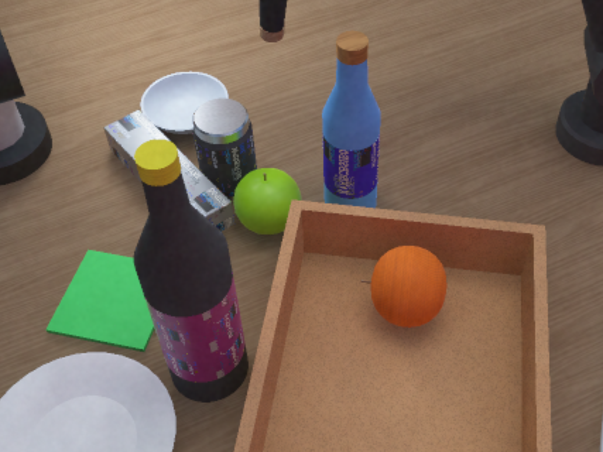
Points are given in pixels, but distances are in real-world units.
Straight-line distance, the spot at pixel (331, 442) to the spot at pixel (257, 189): 27 centimeters.
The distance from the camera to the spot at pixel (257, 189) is 87 centimeters.
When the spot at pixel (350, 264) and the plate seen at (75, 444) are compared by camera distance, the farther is the spot at pixel (350, 264).
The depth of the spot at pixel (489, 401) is 77 centimeters.
